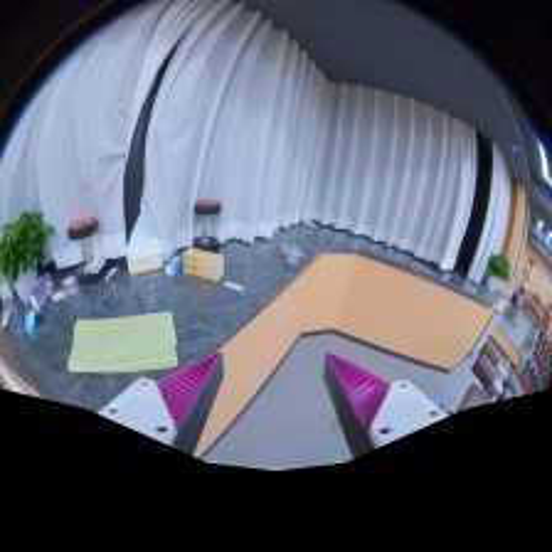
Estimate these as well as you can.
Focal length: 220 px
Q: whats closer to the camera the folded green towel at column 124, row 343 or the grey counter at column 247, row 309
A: the folded green towel
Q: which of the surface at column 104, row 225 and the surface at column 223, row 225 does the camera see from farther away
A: the surface at column 223, row 225
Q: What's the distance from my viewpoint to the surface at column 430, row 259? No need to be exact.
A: 1693 mm
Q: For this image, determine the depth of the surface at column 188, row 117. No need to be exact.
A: 643 mm
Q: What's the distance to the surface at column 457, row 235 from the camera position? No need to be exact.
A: 1441 mm
